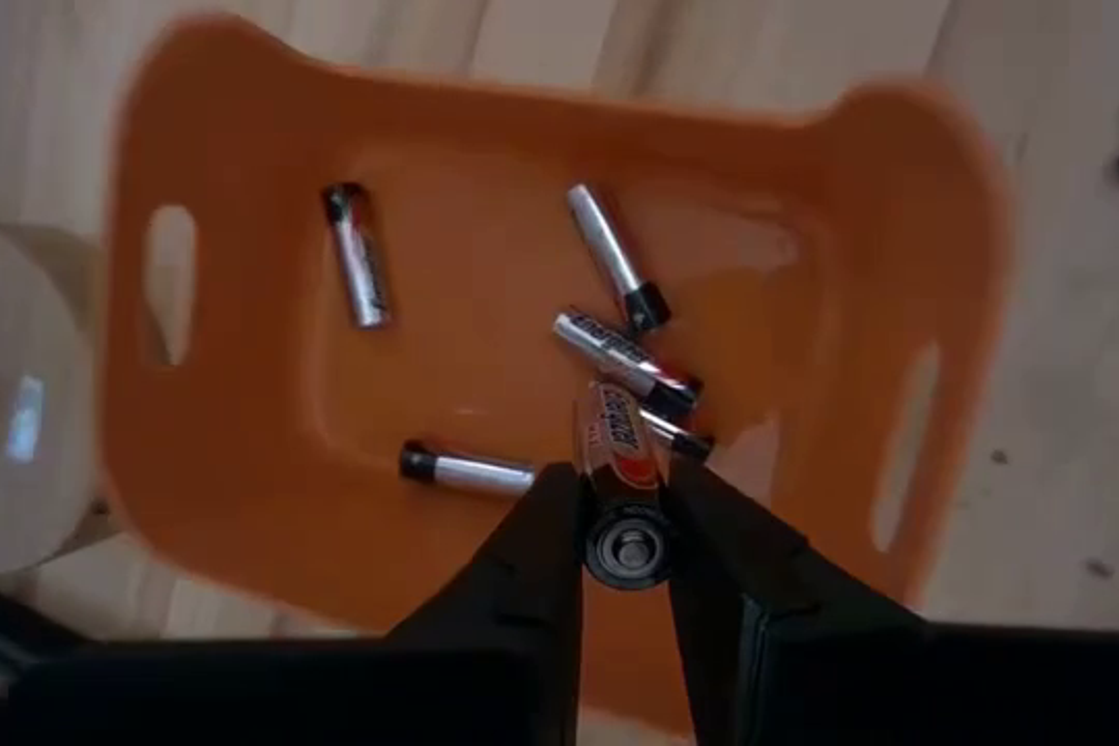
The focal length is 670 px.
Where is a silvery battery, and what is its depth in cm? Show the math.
Pixel: (670, 392)
Edge pixels: (554, 324), (694, 406)
Size in the image = √((694 - 554)² + (406 - 324)²) = 162 px
Physical size ≈ 4.9 cm
Distance = focal length × physical size / size in the image = 670 × 4.9 / 162 = 20.3 cm
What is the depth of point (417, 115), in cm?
19.9
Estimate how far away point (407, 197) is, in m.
0.231
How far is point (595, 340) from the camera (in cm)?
20.6
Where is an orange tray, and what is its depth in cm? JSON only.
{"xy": [817, 224], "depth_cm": 19.7}
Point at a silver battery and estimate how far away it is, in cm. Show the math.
Pixel: (342, 197)
Edge pixels: (342, 183), (371, 327)
Size in the image = √((371 - 342)² + (327 - 183)²) = 147 px
Physical size ≈ 4.9 cm
Distance = focal length × physical size / size in the image = 670 × 4.9 / 147 = 22.3 cm
